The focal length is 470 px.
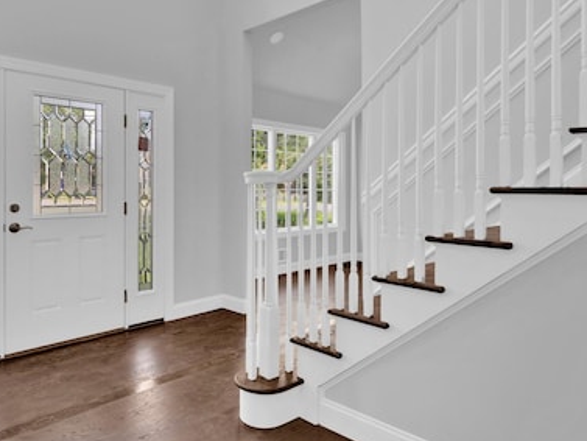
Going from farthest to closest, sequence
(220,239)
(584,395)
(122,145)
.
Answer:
1. (220,239)
2. (122,145)
3. (584,395)

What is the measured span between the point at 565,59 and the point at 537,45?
6.1 inches

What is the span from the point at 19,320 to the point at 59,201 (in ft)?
2.83

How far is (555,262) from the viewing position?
175 cm

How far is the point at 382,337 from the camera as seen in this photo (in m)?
2.09

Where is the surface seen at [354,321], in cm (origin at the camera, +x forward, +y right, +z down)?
(217, 26, 44)

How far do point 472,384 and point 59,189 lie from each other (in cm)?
295

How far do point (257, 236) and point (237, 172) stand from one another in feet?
6.51

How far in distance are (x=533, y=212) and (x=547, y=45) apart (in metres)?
1.25

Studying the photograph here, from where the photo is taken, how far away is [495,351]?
189cm

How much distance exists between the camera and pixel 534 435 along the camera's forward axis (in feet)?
6.04

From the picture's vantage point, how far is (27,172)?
127 inches

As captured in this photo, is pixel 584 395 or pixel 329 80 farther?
pixel 329 80

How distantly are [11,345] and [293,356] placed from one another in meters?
2.07

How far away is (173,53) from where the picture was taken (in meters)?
4.02

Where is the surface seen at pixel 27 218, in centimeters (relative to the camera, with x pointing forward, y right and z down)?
(325, -189, -1)

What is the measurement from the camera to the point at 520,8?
2570 millimetres

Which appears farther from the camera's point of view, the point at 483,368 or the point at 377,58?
the point at 377,58

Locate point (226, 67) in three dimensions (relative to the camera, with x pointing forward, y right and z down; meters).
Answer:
(4.38, -0.65, -1.46)

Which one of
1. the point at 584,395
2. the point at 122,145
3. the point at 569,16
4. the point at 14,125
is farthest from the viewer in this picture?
the point at 122,145

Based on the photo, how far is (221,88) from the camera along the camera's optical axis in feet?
14.5

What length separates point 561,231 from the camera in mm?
1607

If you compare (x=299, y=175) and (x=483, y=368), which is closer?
(x=483, y=368)
